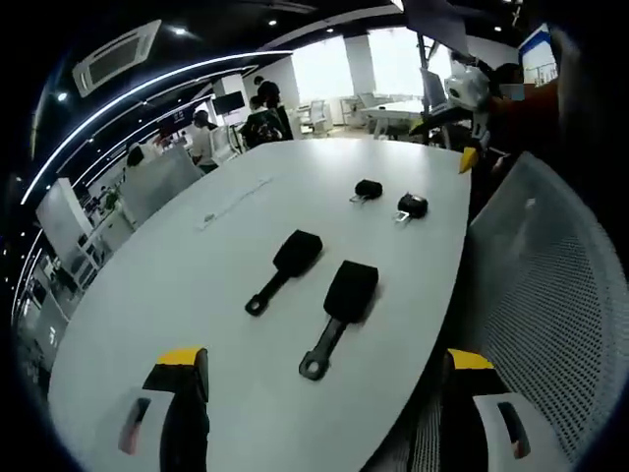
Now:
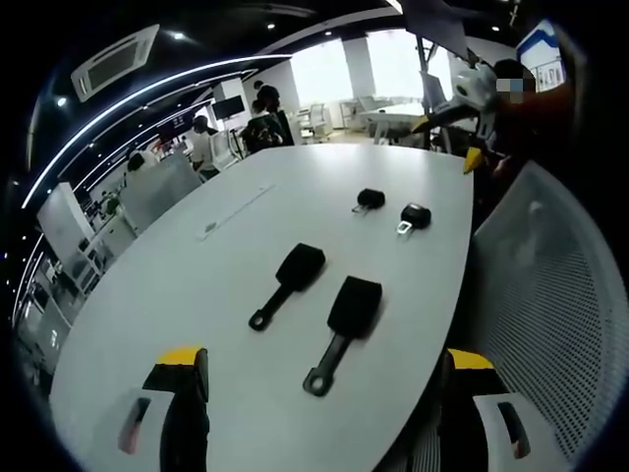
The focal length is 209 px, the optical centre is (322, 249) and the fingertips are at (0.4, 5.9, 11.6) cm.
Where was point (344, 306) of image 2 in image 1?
[340, 290]
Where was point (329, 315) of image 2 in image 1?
[325, 299]
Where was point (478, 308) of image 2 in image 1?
[474, 298]
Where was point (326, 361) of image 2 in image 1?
[322, 345]
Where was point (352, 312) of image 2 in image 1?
[349, 297]
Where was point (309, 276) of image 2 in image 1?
[306, 262]
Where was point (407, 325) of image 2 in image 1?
[403, 310]
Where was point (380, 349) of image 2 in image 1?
[377, 333]
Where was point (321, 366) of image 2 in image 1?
[317, 350]
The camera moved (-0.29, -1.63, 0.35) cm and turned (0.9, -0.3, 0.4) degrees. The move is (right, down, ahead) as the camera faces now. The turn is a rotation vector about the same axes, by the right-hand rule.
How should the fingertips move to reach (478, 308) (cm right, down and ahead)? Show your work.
Match in image 1: (474, 298)
Lens distortion: too large to triangulate
Depth by eye ≈ 22.1 cm
Right of the camera ≈ 21.5 cm
Down from the camera ≈ 8.1 cm
From the fingertips = (right, down, depth) - fingertips = (21.5, 8.1, 22.1) - (0.4, 5.9, 11.6) = (21.1, 2.2, 10.5) cm
Would the fingertips close on that exact spot? no
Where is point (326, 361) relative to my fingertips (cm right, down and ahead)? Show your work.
Match in image 1: (322, 345)
Lens distortion: too large to triangulate
Depth by eye ≈ 21.6 cm
Right of the camera ≈ 0.5 cm
Down from the camera ≈ 12.9 cm
From the fingertips = (right, down, depth) - fingertips = (0.5, 12.9, 21.6) - (0.4, 5.9, 11.6) = (0.1, 7.0, 10.0) cm
Would the fingertips close on that exact spot? no
